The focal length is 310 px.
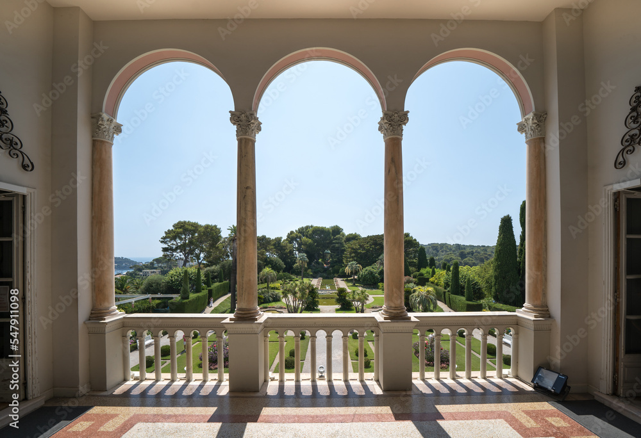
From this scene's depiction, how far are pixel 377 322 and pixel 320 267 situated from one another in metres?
62.5

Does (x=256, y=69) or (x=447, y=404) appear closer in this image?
(x=447, y=404)

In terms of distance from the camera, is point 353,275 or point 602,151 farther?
point 353,275

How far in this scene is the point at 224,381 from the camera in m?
6.46

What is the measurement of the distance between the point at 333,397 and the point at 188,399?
2735mm

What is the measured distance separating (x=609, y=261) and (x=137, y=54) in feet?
33.9

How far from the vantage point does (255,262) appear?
6395 mm

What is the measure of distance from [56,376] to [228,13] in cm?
805

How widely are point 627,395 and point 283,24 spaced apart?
9.80 m

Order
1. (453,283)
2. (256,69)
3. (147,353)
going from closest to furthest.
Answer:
(256,69) → (147,353) → (453,283)

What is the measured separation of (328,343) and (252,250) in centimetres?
242

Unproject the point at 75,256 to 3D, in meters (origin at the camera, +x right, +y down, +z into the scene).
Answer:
(-4.82, 0.74, 6.07)

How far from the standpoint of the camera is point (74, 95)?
245 inches

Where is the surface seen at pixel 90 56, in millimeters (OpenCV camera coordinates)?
(-4905, -3472, 6559)

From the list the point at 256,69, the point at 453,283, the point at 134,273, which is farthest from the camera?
the point at 134,273

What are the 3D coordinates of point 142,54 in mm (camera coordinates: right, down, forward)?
(-3811, -3536, 6602)

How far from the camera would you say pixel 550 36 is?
6.52 meters

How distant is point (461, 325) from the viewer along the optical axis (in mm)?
6625

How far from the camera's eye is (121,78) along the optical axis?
6852 mm

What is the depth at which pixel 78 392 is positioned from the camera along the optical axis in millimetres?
5949

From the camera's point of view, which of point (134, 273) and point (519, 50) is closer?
point (519, 50)

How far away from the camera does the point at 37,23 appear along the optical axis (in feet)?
19.6

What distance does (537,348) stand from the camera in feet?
20.6
